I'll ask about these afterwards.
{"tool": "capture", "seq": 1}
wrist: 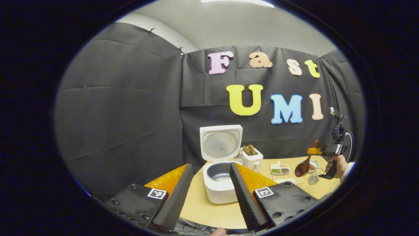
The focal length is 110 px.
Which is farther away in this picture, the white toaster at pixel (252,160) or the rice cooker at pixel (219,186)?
the white toaster

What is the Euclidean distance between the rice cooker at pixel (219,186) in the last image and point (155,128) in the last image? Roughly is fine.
717 millimetres

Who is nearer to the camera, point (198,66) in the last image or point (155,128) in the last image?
point (155,128) in the last image

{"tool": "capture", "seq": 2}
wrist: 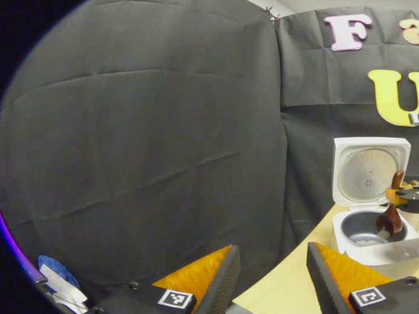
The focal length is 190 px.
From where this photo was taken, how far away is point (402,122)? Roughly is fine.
521 millimetres

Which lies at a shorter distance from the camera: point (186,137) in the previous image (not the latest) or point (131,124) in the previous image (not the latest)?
point (131,124) in the previous image (not the latest)

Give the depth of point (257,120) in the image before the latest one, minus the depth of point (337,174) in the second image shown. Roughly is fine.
488 millimetres

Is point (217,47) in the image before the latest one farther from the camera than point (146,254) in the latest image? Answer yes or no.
yes

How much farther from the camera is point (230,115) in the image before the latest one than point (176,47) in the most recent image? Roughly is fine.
376 millimetres

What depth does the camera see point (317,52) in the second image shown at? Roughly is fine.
820 millimetres

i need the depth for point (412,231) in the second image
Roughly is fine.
233 millimetres

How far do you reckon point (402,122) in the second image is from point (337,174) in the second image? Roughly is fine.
586 millimetres

